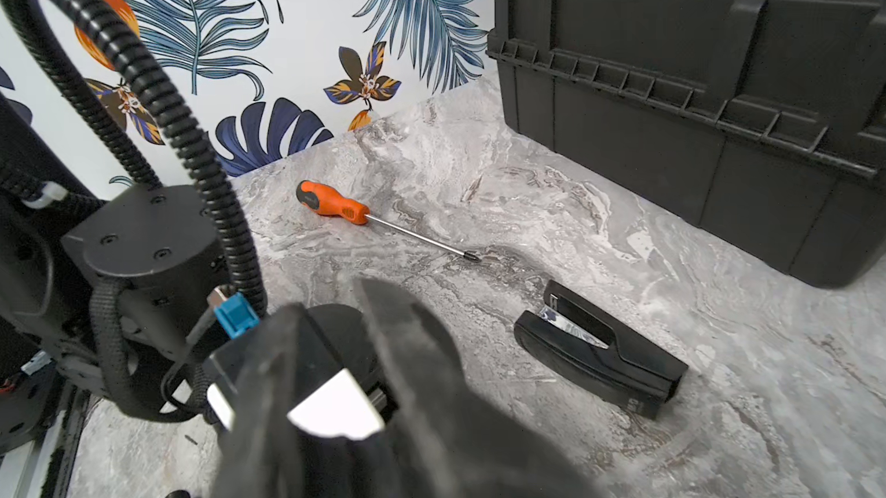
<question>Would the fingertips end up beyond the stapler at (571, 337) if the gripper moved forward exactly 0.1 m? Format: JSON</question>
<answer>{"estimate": false}</answer>
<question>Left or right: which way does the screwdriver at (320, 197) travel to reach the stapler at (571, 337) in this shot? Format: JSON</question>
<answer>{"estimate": "right"}</answer>
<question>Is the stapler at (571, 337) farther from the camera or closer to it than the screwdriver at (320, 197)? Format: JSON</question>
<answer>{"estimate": "closer"}</answer>
